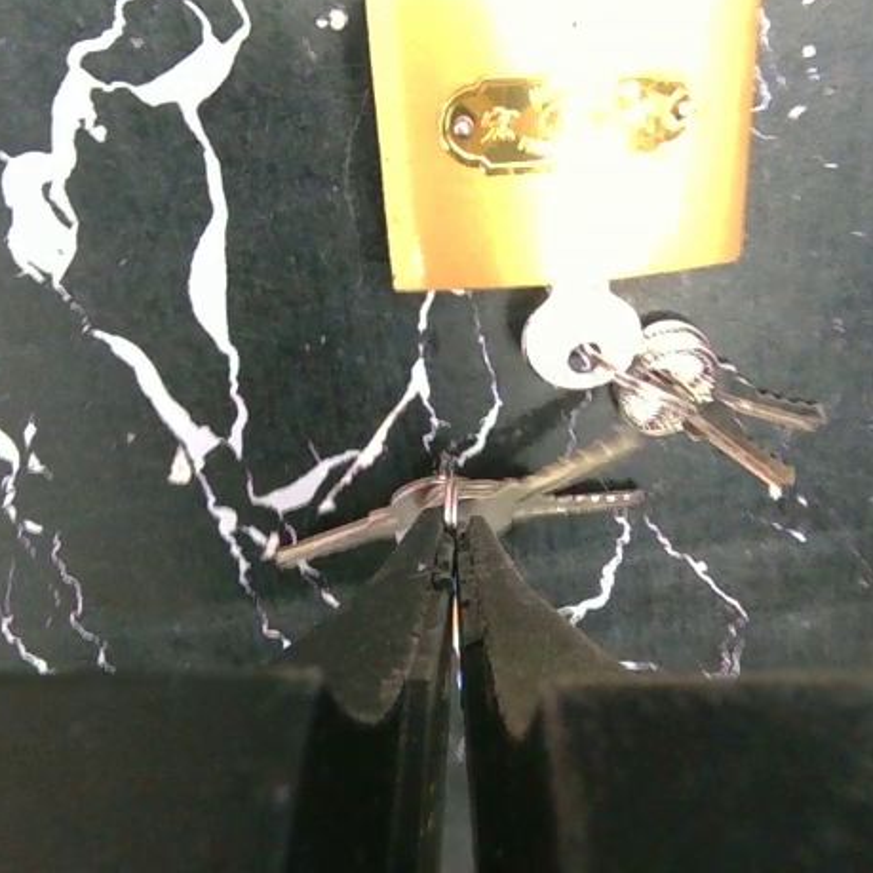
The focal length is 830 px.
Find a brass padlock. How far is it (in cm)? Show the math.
Pixel: (562, 69)
Endpoints: (379, 132), (749, 113)
Size in the image = √((749 − 379)² + (132 − 113)²) = 370 px
Physical size ≈ 5.5 cm
Depth = focal length × physical size / size in the image = 830 × 5.5 / 370 = 12.3 cm
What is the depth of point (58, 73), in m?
0.12
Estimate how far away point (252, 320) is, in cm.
14.3
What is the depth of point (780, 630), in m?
0.18
